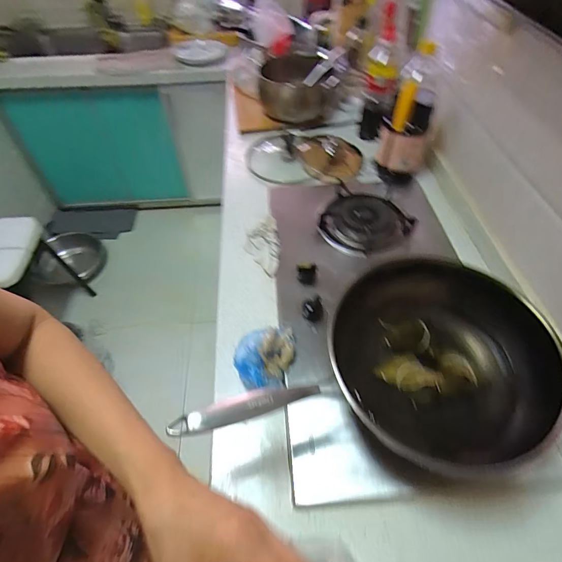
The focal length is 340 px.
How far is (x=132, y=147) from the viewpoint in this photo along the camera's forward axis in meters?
1.760

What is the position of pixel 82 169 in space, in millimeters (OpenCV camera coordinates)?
(-1073, -602, 1835)

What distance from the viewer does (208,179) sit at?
5.983ft

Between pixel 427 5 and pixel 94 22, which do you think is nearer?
pixel 427 5

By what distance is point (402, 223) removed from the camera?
77.7 centimetres

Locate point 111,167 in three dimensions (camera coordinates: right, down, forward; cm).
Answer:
(-92.1, -61.4, 184.8)

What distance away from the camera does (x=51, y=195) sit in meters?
1.799

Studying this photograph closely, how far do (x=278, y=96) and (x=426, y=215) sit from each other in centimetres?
59.4

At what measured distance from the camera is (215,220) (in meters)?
1.958

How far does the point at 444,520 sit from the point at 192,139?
168.2cm

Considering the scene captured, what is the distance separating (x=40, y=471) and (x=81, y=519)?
113mm

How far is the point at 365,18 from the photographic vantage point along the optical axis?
1172 mm

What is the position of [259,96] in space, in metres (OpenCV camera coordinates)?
(-0.070, -0.613, 1.129)

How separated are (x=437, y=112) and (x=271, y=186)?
18.60 inches

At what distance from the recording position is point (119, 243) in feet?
6.034

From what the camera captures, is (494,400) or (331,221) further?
(331,221)

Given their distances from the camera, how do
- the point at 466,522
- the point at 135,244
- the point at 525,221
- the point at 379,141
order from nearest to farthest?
the point at 466,522 → the point at 525,221 → the point at 379,141 → the point at 135,244

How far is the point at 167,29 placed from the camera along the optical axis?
5.115 ft

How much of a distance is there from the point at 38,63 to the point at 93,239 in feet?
2.588

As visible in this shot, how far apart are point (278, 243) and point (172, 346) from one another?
0.988 meters

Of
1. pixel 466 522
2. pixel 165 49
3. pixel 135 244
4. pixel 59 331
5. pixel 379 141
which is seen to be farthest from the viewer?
pixel 135 244

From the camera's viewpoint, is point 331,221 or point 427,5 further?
point 427,5

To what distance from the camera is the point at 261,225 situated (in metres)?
0.809
